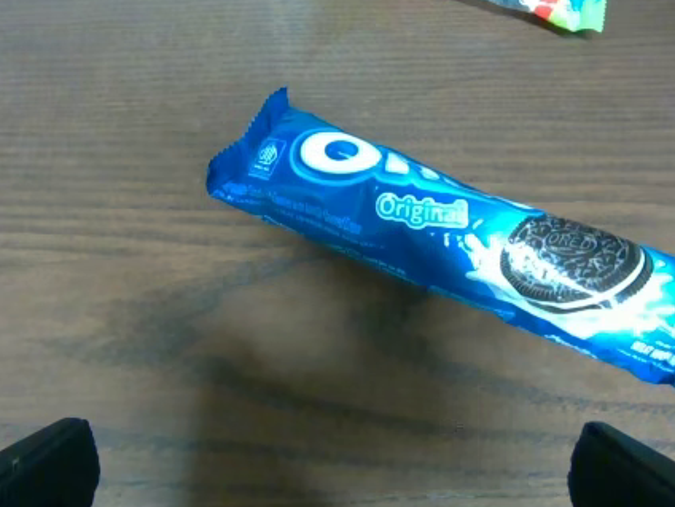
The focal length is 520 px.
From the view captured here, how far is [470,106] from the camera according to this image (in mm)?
246

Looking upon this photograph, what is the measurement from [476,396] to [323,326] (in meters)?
0.06

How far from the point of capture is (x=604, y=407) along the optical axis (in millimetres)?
192

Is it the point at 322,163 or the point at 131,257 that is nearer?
the point at 322,163

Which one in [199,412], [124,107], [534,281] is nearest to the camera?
[534,281]

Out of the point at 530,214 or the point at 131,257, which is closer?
the point at 530,214

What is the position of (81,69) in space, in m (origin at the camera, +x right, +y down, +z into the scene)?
(-0.127, -0.091, 0.255)

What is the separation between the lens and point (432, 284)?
0.616ft

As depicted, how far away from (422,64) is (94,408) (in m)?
0.21

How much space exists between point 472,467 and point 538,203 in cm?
11.4

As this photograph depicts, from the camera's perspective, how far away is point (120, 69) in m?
0.25

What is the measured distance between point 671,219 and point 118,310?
0.771 ft

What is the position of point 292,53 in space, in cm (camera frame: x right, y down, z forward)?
(-2.3, -9.9, 25.9)

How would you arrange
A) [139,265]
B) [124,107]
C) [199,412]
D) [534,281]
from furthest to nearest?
[124,107]
[139,265]
[199,412]
[534,281]

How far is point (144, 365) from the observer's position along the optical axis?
19.8cm

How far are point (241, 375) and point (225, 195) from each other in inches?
2.71

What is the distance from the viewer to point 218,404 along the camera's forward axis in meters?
0.19

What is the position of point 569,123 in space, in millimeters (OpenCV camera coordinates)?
(107, -60, 242)

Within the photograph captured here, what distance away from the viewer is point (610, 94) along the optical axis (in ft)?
0.81

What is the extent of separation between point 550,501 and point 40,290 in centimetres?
21.2

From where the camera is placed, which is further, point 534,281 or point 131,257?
point 131,257

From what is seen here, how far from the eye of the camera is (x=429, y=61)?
0.841 ft

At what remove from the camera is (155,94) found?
0.814ft
